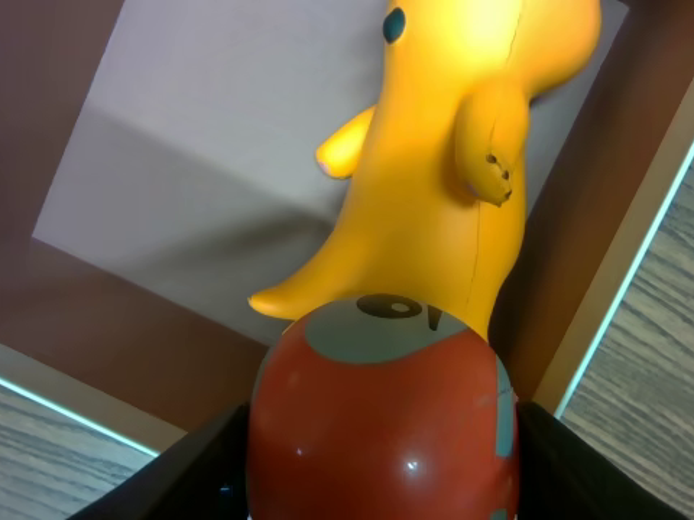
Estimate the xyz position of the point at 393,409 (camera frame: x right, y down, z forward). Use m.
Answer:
(0.008, 0.024, 0.074)

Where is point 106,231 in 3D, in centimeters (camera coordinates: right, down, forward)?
(-10.1, -1.2, 20.3)

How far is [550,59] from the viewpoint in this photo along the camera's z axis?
0.130 meters

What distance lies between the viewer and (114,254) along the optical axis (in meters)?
0.204

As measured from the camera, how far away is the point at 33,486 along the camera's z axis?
0.717 ft

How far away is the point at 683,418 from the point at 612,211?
13.0cm

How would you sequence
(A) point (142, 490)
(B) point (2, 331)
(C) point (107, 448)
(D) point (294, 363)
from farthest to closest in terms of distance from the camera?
(C) point (107, 448) > (B) point (2, 331) > (D) point (294, 363) > (A) point (142, 490)

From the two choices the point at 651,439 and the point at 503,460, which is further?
the point at 651,439

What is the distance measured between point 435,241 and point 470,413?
0.065 meters

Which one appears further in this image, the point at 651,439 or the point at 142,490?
the point at 651,439

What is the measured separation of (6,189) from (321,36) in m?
0.134

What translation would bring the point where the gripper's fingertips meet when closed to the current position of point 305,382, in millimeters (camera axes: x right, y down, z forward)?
(-13, -14, -15)

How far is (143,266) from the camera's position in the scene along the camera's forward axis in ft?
0.665

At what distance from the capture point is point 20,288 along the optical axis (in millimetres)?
159

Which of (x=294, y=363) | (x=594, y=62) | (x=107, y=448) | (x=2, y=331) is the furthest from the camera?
(x=107, y=448)

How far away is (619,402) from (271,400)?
0.173 meters

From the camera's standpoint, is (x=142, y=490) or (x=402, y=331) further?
(x=402, y=331)

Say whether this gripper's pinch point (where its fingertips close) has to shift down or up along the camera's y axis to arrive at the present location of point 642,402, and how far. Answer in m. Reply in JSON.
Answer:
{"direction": "down", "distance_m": 0.026}

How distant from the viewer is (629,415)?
19.2 centimetres

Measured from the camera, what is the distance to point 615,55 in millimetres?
177

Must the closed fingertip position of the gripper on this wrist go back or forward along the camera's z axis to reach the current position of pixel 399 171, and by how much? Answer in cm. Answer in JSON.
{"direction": "forward", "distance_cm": 4.1}

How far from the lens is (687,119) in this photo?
10.2 cm

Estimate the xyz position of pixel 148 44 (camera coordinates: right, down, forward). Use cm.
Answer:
(-8.1, -8.9, 19.6)

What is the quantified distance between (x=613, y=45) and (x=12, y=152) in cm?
23.3

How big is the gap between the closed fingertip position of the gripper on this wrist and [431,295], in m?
0.050

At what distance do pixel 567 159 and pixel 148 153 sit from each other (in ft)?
0.560

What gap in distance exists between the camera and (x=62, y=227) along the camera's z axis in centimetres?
20.5
